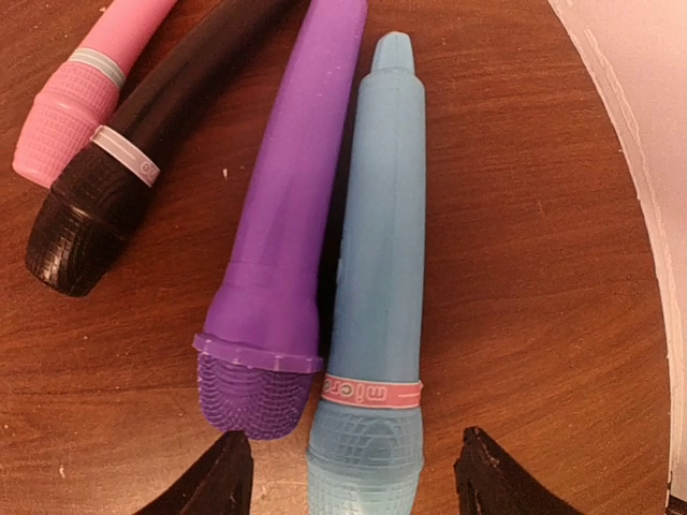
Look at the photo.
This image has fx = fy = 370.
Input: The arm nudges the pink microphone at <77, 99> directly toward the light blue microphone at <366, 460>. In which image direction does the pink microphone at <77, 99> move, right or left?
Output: right
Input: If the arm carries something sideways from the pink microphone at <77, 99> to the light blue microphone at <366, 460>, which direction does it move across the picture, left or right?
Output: right
